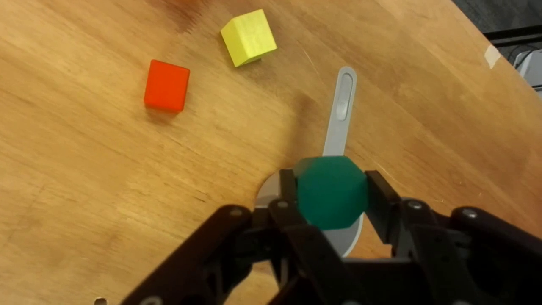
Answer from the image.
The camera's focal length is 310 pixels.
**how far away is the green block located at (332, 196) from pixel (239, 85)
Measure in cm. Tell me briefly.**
About 16.3 cm apart.

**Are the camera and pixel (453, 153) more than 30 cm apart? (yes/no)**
Yes

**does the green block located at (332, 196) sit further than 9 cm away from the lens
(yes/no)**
Yes

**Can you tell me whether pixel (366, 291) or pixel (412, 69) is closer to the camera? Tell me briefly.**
Going with pixel (366, 291).

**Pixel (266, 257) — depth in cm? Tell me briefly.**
Depth: 12.2 cm.

